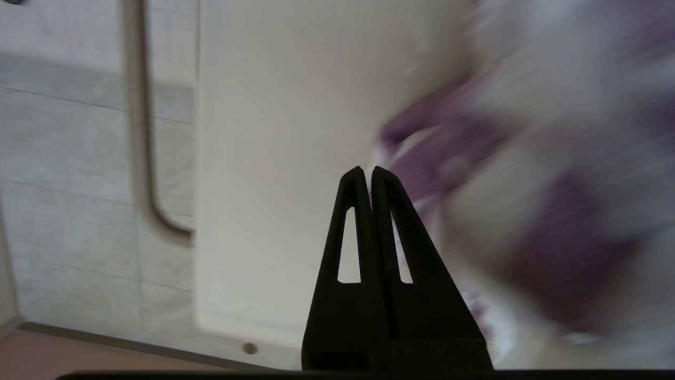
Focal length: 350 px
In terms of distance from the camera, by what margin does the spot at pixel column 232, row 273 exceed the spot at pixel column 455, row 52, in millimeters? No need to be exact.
roughly 56 mm
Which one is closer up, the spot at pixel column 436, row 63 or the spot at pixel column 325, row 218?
the spot at pixel column 436, row 63
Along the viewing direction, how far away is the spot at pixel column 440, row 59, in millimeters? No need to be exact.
roughly 152 mm
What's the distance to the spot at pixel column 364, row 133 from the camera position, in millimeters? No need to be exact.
roughly 167 mm
